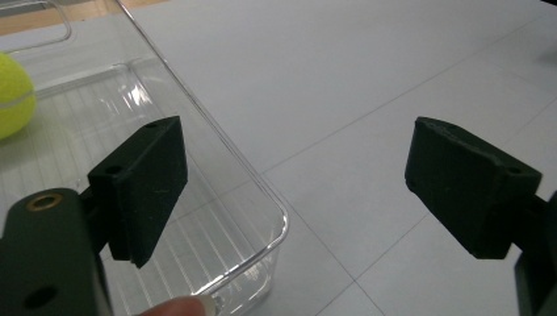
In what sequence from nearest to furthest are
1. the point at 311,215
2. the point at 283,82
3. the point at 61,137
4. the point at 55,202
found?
the point at 55,202, the point at 311,215, the point at 61,137, the point at 283,82

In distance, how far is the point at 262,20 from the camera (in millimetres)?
350

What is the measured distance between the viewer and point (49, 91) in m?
0.247

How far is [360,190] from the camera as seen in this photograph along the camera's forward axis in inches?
7.94

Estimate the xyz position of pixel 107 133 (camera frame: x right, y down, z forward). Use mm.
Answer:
(-133, -19, 221)

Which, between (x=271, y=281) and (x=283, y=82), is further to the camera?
(x=283, y=82)

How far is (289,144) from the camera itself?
0.224 m

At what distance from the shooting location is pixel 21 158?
0.662ft

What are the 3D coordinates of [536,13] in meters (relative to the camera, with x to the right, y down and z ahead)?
(0.385, -0.215, 0.424)

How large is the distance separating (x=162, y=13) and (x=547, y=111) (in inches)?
16.86

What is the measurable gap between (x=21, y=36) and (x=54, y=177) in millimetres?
217

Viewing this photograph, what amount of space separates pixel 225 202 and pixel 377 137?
0.135 meters

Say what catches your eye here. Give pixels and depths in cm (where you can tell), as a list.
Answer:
- table (394, 99): 26.9 cm
- ball (12, 95)
- tray (217, 149)

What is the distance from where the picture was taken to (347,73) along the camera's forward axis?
292 millimetres

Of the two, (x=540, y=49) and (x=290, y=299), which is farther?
(x=540, y=49)

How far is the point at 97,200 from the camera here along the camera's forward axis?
70 millimetres

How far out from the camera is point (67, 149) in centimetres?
20.9

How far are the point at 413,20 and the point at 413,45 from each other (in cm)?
6.9
